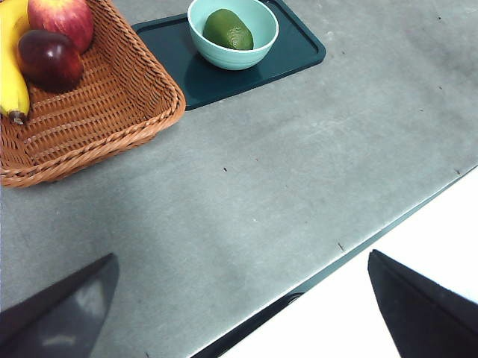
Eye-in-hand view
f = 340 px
How much approach distance remains between the fingertips and the dark red fruit at (48, 58), in centimeters? 27.2 cm
How deep is the red apple at (63, 18) relative to the fingertips, in the gripper's pointing direction, in centimeters? 31.3 cm
If you want to line up with the banana at (10, 67), is it a left or a right move? left
From the jaws, how far left or right is the dark red fruit at (48, 58), in centimeters? 20.5 cm to the left
how far left-right is the basket at (113, 112) relative to the hand
In centimeters, please. 15.6 cm to the left
Which way must you shift to be aligned with the red apple at (63, 18): left or right? left
